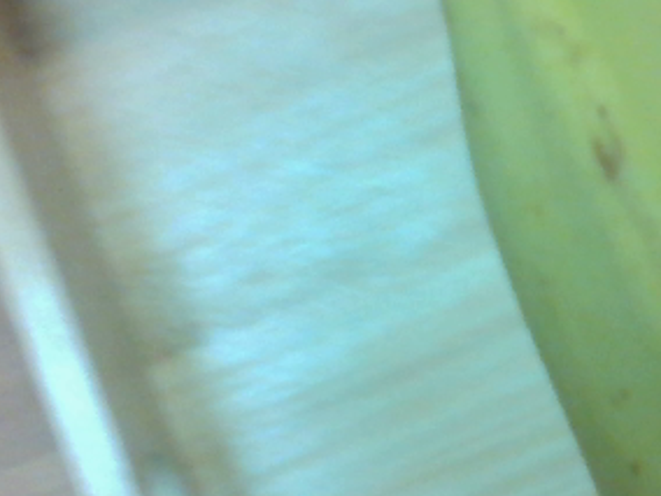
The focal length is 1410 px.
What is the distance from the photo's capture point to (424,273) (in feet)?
0.788

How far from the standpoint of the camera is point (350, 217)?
0.242m

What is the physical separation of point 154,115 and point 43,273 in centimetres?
3.6

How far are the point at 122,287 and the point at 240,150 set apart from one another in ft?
0.102

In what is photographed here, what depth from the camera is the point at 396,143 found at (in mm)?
241

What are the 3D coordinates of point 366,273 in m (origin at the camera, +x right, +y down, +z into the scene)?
(0.006, 0.004, 0.242)

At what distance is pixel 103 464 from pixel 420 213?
0.066 metres

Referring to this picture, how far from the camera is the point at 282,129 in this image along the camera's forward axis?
0.244 metres

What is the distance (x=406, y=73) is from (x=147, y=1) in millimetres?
46

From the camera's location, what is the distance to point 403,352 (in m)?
0.241

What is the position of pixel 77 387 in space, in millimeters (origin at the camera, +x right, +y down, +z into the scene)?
(-39, 22, 226)

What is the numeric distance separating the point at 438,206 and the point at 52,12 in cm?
7.3

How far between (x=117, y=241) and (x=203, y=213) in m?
0.015

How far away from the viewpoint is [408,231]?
0.790 feet

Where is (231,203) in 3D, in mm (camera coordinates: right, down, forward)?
(-17, -8, 244)

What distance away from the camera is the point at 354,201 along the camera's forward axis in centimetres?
24.2

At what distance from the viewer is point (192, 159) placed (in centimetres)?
24.5

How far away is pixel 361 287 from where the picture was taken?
0.242 metres
